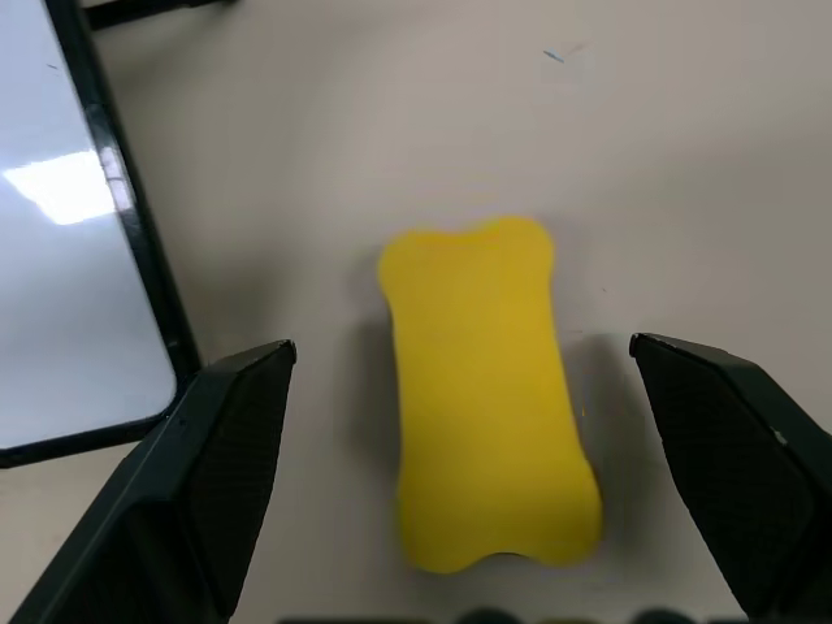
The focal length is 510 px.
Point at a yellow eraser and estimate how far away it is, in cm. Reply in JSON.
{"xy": [495, 477], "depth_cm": 9.1}
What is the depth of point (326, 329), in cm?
11.2
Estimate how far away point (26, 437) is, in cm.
9.4
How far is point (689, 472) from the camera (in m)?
0.083
